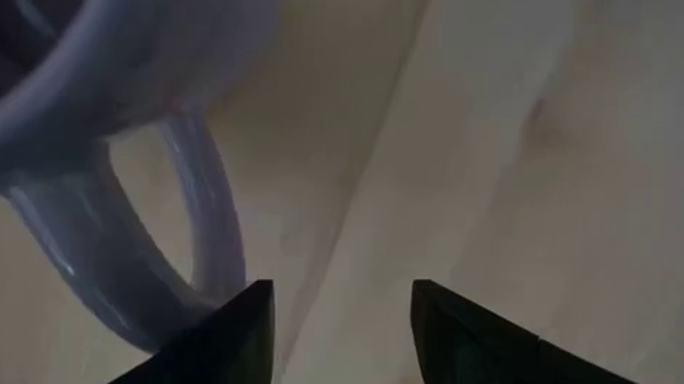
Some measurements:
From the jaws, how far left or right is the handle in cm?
4.8 cm left.
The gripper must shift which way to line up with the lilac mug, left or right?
Left.
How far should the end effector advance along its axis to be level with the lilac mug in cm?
4.1 cm.
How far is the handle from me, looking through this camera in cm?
7.8 cm.
